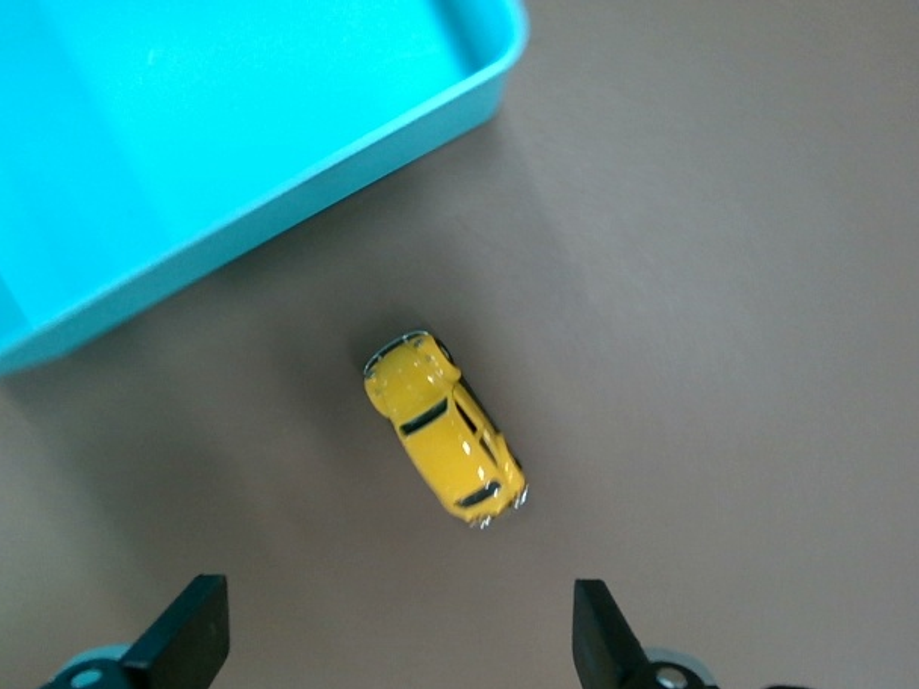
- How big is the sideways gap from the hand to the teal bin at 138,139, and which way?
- 153 millimetres left to line up with the teal bin at 138,139.
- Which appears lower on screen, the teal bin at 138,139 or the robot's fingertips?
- The robot's fingertips are lower in the frame.
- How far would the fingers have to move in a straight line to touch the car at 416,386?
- Something like 146 millimetres.
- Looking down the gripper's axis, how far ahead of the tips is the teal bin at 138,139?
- Something like 166 millimetres.
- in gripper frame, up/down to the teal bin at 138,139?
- Estimate: 173 millimetres up.
